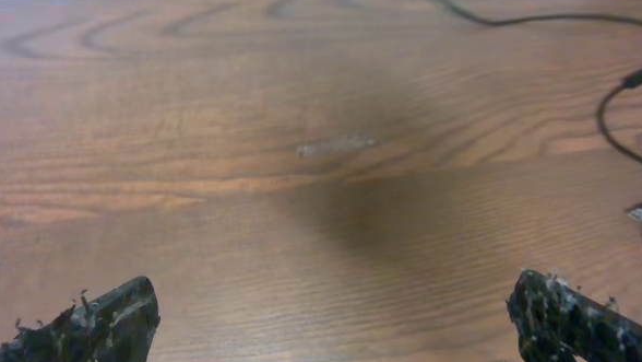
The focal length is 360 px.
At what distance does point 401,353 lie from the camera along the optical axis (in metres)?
0.30

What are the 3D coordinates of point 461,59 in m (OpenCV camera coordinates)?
(0.173, -0.149, 0.431)

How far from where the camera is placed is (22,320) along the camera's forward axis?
312mm

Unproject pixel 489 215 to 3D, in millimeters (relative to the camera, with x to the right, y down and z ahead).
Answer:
(167, 34, 346)

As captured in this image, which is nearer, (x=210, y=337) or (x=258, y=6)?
(x=210, y=337)

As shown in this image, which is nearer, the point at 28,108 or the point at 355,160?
the point at 355,160

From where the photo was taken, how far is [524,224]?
34.2 cm

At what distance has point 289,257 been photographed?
33.2 cm

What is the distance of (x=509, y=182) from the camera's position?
1.184 ft

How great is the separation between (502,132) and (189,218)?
0.34 meters

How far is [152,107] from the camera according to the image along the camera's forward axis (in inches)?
16.02

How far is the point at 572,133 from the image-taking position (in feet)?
1.26

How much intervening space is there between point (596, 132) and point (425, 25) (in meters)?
0.24

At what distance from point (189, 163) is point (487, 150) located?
31.8 centimetres

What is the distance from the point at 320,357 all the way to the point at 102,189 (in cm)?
27.2

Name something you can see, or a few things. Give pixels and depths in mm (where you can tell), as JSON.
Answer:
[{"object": "brown wood-grain table", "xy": [200, 152], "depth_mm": 381}, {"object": "small plug", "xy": [635, 78], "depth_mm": 416}, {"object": "thin black cables", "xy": [603, 118]}]

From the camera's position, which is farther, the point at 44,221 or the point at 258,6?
the point at 258,6

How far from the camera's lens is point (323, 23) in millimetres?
461
